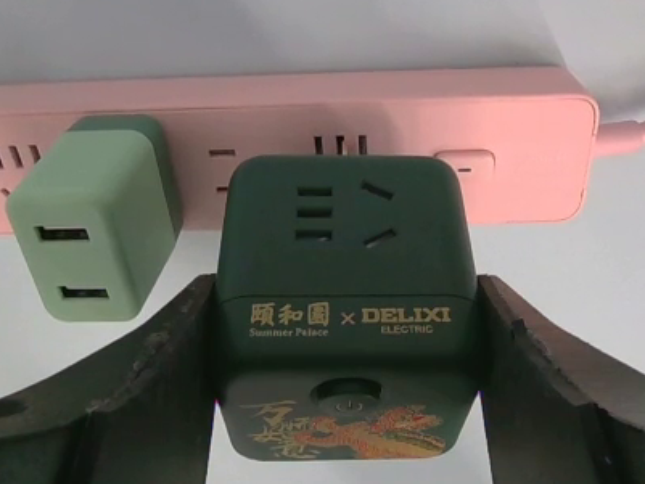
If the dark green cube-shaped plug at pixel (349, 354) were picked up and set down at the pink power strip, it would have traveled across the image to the right.
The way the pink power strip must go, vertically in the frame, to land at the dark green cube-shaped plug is down.
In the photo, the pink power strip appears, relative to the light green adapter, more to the right.
